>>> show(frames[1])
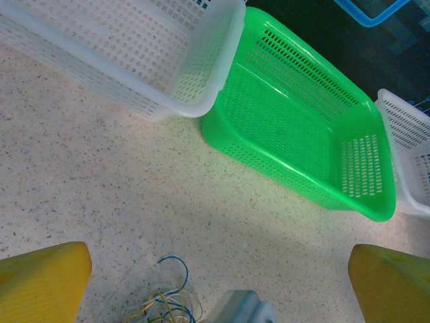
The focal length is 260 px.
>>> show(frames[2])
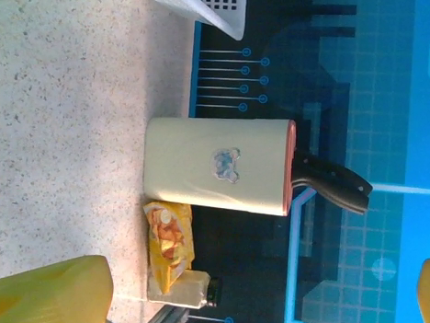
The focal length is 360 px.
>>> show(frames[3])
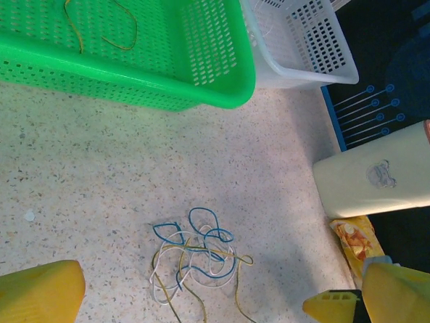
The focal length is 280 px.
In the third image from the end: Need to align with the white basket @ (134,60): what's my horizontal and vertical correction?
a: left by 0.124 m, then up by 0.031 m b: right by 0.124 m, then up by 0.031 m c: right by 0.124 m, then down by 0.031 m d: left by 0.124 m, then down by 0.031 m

a: left by 0.124 m, then up by 0.031 m

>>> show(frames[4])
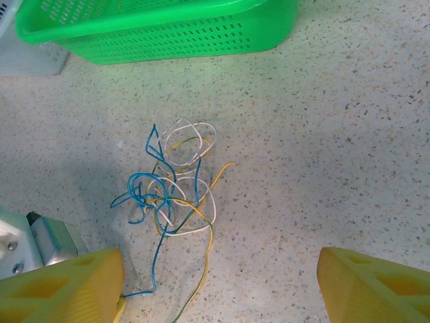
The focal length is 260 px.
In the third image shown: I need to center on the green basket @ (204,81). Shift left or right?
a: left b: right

a: left

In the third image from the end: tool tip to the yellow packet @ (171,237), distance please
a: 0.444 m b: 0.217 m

a: 0.444 m

